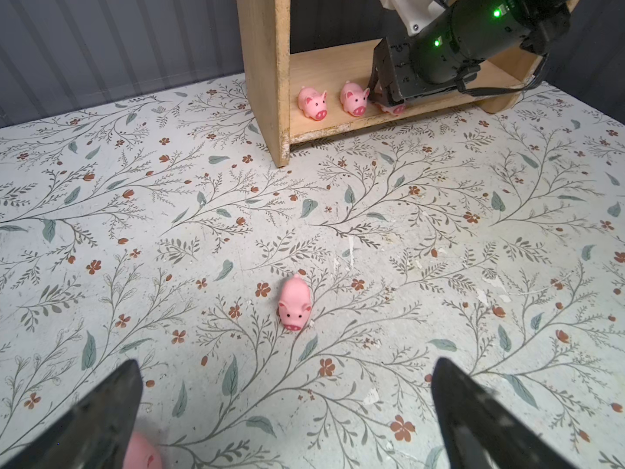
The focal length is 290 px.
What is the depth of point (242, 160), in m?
0.44
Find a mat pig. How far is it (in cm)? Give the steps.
Pixel: (295, 302)
Opposite edges: (278, 303), (312, 303)
Span in the image = 312 − 278 = 34 px
Real span ≈ 3.3 cm
Distance from the camera = focal length × real span ÷ span in the image = 290 × 3.3 ÷ 34 = 28.1 cm
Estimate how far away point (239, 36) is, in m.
0.59
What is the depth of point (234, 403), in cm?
25.7
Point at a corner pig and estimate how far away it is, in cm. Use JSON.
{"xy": [312, 103], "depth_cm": 37.5}
